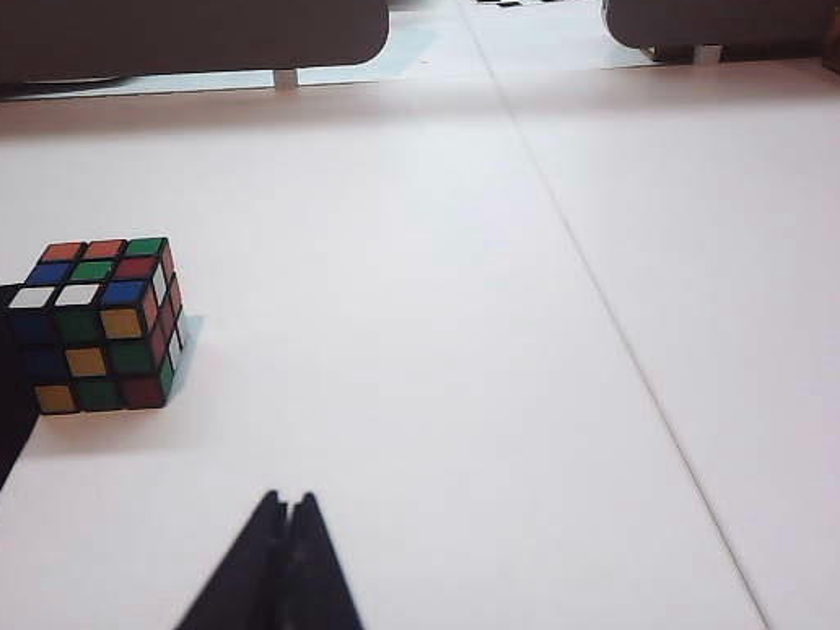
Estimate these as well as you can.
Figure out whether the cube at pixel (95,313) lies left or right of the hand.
Left, judging by the image.
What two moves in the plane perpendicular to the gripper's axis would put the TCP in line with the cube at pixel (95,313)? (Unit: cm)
Shift 10.6 centimeters left and 10.6 centimeters down.
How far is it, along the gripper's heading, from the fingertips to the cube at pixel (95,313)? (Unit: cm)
Around 18.2 centimeters to go.
